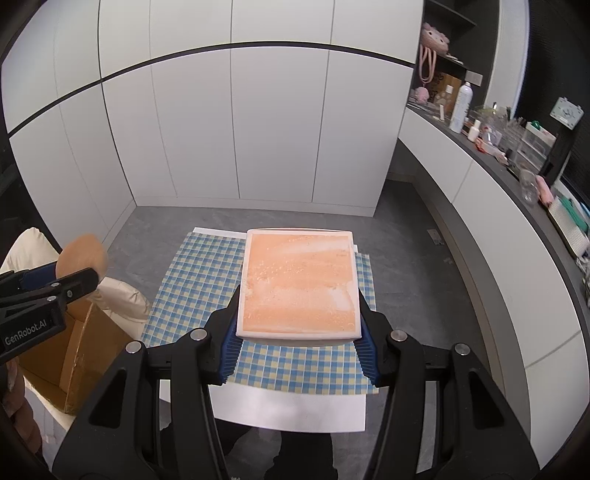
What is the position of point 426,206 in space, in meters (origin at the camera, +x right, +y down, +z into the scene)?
(1.093, -0.227, 1.681)

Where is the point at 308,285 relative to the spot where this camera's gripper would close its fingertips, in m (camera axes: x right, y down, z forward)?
(0.004, -0.015, -0.038)

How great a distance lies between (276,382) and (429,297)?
1027mm

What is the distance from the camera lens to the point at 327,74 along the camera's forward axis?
0.889m

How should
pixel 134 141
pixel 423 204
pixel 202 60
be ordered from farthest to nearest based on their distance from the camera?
pixel 423 204, pixel 134 141, pixel 202 60

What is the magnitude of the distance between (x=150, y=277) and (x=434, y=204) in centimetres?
204.3

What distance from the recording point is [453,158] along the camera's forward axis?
64.2 centimetres

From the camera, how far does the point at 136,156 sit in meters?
1.179

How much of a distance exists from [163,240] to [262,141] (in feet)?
2.781

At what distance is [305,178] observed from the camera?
4.351 ft

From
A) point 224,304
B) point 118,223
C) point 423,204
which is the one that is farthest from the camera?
point 423,204

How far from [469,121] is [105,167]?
7.325ft

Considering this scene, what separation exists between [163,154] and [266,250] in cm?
144.5

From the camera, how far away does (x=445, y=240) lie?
1.395 metres

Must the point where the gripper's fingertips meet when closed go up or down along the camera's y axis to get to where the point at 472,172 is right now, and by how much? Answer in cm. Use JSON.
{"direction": "up", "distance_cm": 23.0}

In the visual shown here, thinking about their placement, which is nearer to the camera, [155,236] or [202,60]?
[202,60]

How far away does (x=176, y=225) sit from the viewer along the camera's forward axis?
135.0 centimetres

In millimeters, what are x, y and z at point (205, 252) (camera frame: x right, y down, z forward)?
(-274, 57, 652)

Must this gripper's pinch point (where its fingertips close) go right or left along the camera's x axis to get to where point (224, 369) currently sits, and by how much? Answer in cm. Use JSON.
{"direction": "left", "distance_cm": 2.5}

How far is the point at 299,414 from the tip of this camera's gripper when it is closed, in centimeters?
41.0

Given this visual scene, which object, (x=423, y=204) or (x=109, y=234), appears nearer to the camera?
(x=109, y=234)

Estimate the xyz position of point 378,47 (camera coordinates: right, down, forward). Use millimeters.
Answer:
(390, -883, 756)

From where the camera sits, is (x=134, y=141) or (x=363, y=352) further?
(x=134, y=141)

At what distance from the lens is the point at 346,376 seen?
424 mm

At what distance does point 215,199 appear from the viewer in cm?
144.0

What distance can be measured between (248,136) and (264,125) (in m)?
0.112

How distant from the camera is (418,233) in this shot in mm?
1440
